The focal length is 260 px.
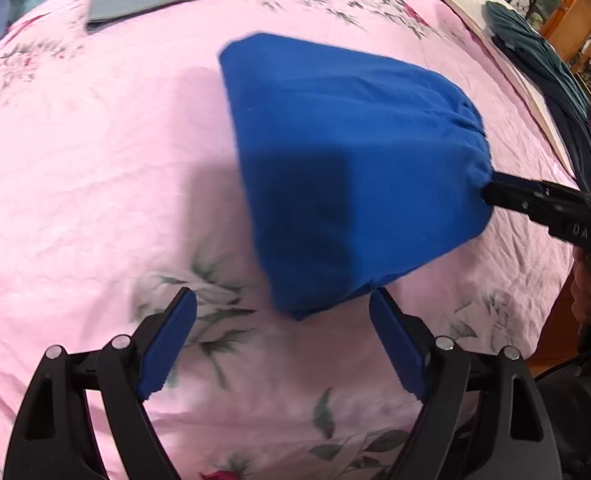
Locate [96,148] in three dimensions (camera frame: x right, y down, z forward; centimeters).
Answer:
(-16.0, -7.0, 15.5)

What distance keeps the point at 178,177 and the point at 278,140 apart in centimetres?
7.8

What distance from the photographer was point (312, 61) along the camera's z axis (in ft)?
0.502

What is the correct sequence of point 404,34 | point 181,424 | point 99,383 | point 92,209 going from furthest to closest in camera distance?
1. point 404,34
2. point 92,209
3. point 181,424
4. point 99,383

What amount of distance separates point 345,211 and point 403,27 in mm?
421

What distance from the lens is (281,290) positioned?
135 millimetres

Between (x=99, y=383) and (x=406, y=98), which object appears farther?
(x=406, y=98)

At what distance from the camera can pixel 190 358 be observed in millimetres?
133

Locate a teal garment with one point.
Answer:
(536, 49)

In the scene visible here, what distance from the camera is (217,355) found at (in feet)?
0.448

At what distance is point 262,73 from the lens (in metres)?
0.146

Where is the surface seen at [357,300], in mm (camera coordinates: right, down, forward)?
(40, 39, 162)

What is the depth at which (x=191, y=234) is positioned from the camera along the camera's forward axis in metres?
0.156

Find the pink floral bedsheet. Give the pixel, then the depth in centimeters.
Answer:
(83, 172), 14.8 centimeters

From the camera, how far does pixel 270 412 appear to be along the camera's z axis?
130mm

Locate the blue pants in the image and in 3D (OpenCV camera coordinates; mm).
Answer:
[349,154], at (29, -44, 129)

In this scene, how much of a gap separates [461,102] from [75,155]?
13.35 inches

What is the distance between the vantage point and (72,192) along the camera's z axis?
5.59 inches

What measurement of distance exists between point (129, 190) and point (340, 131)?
14.6 cm

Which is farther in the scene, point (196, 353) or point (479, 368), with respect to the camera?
point (196, 353)
